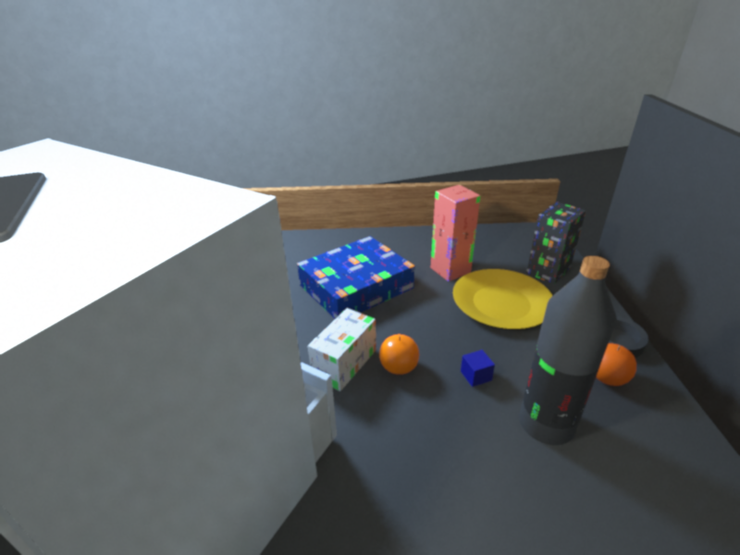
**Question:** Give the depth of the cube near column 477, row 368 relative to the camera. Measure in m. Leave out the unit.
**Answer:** 0.796

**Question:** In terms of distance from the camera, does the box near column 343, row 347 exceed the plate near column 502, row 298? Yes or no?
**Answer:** No.

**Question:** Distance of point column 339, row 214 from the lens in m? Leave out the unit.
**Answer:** 1.345

